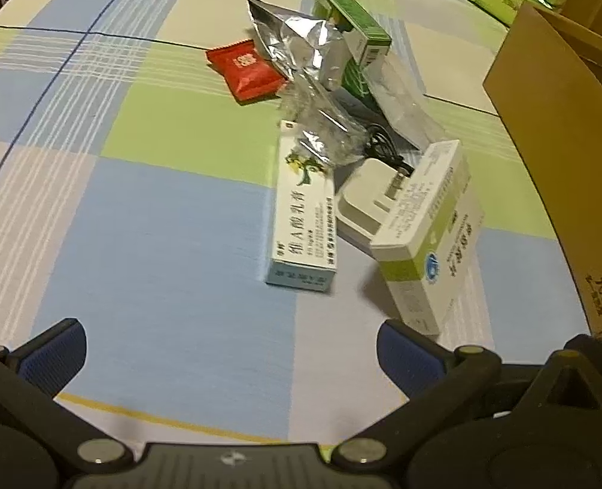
How far away does the surface at (60, 425) sit from the point where this was shot? Give it in m. A rough figure will do. Leave out the unit. 0.06
please estimate depth for the red sachet at pixel (245, 69)
Give it in m. A rough figure will do. Leave out the unit. 0.36
What depth does the camera see the white charger at pixel (373, 197) at? Give it in m. A rough figure will do. Leave out the unit. 0.30
How far away does the small green box at pixel (353, 24) sit from the point where this was shot? Give it in m. A rough figure will do. Leave out the unit. 0.39
What's the distance to the white-and-green tablet box at pixel (428, 240) from the camera position? Give it in m. A rough figure will do. Leave out the unit. 0.25
